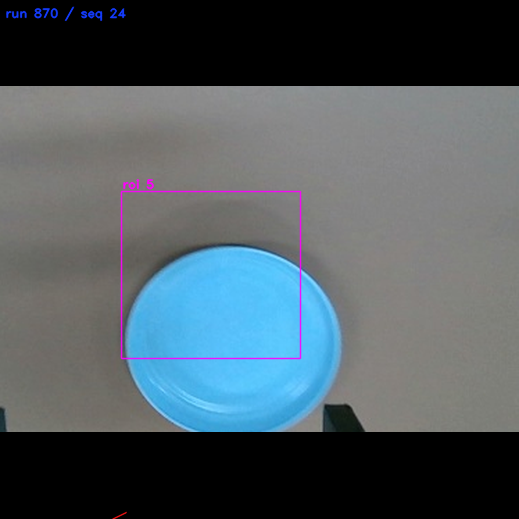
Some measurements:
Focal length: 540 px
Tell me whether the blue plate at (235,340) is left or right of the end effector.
Right.

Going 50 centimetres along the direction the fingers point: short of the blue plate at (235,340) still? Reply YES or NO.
NO.

